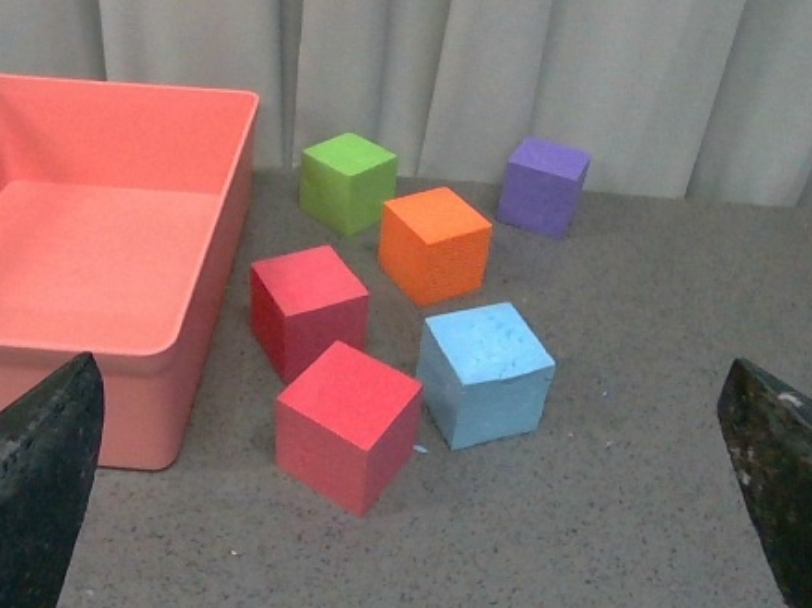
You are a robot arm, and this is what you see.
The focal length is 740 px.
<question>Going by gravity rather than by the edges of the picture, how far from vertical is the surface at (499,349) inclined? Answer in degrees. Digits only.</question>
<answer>88</answer>
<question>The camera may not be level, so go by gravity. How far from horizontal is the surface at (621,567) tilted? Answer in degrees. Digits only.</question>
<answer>0</answer>
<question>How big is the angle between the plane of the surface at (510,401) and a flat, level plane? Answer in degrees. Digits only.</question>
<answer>88</answer>
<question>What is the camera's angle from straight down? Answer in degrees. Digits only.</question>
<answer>52</answer>
